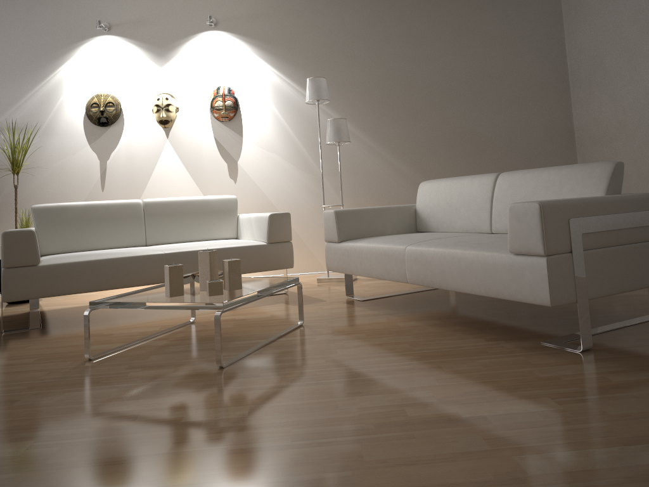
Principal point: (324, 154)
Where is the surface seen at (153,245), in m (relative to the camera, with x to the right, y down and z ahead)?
(-1.25, 0.66, 4.03)

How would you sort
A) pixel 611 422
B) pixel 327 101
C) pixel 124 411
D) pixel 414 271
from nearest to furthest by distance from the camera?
pixel 611 422 → pixel 124 411 → pixel 414 271 → pixel 327 101

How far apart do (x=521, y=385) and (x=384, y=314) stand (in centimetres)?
128

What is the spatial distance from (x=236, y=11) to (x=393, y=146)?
1939mm

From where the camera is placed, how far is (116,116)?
5.02 meters

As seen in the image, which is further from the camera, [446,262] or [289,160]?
[289,160]

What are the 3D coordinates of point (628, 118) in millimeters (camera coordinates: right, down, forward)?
(2420, -290, 4419)

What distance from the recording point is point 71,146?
16.4ft

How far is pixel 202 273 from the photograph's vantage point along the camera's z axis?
259 centimetres

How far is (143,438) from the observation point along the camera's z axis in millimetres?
1547

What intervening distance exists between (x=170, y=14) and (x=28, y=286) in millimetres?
2905

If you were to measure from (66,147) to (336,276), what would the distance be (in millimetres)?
2691

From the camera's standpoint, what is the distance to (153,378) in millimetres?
2110

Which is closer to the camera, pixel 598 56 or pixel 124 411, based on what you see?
pixel 124 411

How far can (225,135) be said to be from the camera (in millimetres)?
5092

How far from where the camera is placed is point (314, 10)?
5243 mm

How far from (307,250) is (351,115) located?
1301 mm

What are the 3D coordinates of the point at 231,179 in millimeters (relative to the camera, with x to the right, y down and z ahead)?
(-846, 229, 5058)

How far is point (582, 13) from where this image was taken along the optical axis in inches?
198

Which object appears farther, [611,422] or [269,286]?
[269,286]

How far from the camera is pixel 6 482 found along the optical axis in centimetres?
134

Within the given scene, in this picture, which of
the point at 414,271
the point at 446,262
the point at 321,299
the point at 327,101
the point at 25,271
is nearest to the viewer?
the point at 446,262

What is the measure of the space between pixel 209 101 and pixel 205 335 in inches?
108
